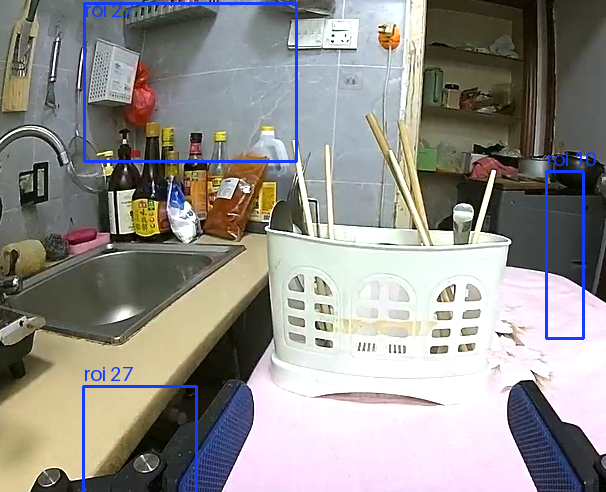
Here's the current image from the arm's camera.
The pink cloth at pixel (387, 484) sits 18 cm from the camera.
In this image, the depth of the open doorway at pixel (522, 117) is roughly 185 cm.
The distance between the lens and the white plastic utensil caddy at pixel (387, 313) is 25 cm.
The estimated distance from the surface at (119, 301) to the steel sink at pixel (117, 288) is 3 cm.
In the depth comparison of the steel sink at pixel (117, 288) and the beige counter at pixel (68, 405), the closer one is the beige counter.
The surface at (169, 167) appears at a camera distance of 88 cm.
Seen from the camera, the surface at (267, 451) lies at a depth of 22 cm.
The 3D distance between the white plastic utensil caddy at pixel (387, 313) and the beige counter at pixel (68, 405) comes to 27 cm.
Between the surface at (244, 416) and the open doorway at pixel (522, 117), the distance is 231 cm.
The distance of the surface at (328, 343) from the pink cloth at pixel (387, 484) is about 11 cm.
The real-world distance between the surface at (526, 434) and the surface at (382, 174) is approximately 86 cm.
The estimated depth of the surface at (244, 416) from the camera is 11 cm.
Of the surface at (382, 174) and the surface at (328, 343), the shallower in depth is the surface at (328, 343).
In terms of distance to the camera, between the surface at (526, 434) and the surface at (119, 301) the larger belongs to the surface at (119, 301).
